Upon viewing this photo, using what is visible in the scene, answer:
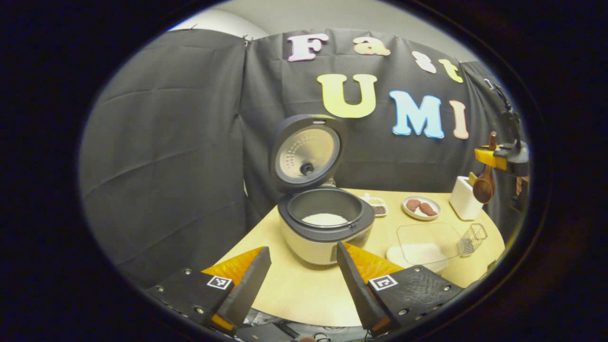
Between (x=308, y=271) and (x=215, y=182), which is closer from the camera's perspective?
(x=308, y=271)

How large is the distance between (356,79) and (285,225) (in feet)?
3.097

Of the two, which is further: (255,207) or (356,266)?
(255,207)

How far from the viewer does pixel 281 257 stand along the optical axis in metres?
0.422

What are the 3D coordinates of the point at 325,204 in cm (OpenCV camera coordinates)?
(7.0, 12.2, 54.7)

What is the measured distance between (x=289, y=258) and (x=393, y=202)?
2.028 feet

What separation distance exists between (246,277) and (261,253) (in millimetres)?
43

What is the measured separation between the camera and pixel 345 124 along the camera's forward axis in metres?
0.830

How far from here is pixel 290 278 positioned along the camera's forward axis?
335 mm

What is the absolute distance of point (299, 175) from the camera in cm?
50.2

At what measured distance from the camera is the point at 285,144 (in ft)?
1.253

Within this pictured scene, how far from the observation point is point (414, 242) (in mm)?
404

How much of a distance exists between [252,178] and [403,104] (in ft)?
3.873

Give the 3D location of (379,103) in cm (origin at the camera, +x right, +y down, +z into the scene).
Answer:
(43.2, -48.9, 73.2)

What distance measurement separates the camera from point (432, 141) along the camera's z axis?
2.266ft

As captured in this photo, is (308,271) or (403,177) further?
(403,177)

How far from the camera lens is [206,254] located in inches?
25.97
